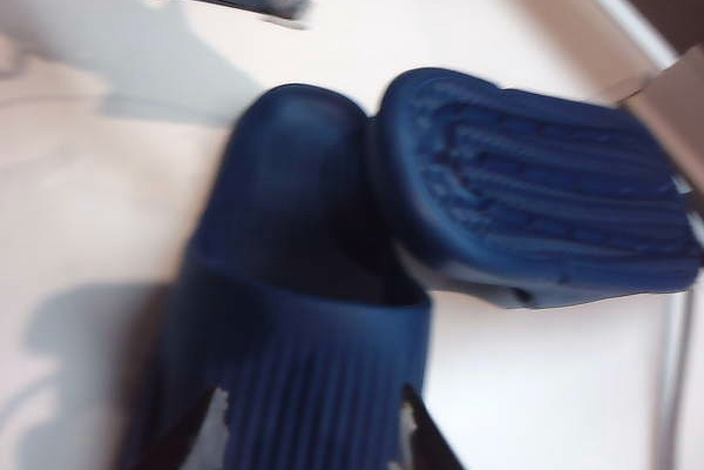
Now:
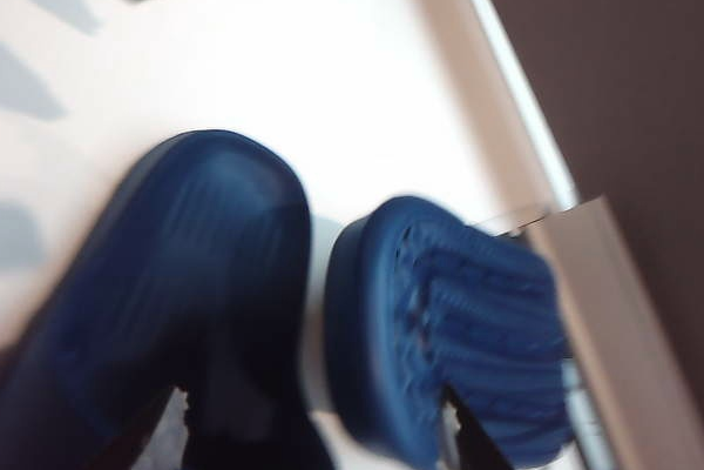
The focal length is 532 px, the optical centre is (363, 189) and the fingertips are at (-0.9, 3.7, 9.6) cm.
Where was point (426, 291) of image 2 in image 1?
[451, 134]
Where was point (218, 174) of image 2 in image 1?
[292, 120]
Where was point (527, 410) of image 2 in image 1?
[627, 242]
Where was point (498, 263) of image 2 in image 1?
[553, 116]
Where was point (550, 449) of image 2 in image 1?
[674, 272]
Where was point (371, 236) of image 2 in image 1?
[389, 104]
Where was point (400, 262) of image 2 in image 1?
[416, 113]
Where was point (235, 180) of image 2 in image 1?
[307, 121]
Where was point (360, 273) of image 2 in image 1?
[383, 128]
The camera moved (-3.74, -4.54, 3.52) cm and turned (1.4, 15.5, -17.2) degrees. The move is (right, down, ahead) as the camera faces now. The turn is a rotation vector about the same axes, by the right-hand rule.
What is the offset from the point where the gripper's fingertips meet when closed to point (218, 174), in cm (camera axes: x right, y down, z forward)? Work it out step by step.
In image 1: (292, 120)
Lens distortion: small
Without the rotation = (292, 120) rotated by (-1.4, -15.5, 17.2) degrees = (163, 87)
Disparity in y = 87 - 174 = -87 px
Pixels from centre = 87 - 189 = -102 px
Depth = (focal length * move down - pixels from centre * move ahead) / disparity = (532 * (-4.54) - (-102) * 3.52) / (-87) = (-2415.28 - (-359.04)) / (-87) = -2056.24 / (-87) = 23.6 cm
Right of the camera = (x - centre x) * depth / focal length = (218 - 363) * 23.6 / 532 = -6.4 cm
Down from the camera = (y - centre y) * depth / focal length = (174 - 189) * 23.6 / 532 = -0.7 cm
Offset = (right, down, depth) - fingertips = (-6.4, -0.7, 23.6) - (-0.9, 3.7, 9.6) = (-5.5, -4.4, 14.0) cm
Between the fingers? no
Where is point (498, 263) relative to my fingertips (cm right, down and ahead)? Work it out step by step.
In image 1: (553, 116)
Lens distortion: small
Without the rotation = (553, 116) rotated by (-1.4, -15.5, 17.2) degrees = (414, 168)
Disparity in y = 168 - 263 = -95 px
Pixels from centre = 168 - 189 = -21 px
Depth = (focal length * move down - pixels from centre * move ahead) / disparity = (532 * (-4.54) - (-21) * 3.52) / (-95) = (-2415.28 - (-73.92)) / (-95) = -2341.36 / (-95) = 24.6 cm
Right of the camera = (x - centre x) * depth / focal length = (498 - 363) * 24.6 / 532 = 6.2 cm
Down from the camera = (y - centre y) * depth / focal length = (263 - 189) * 24.6 / 532 = 3.4 cm
Offset = (right, down, depth) - fingertips = (6.2, 3.4, 24.6) - (-0.9, 3.7, 9.6) = (7.1, -0.3, 15.0) cm
Between the fingers? no
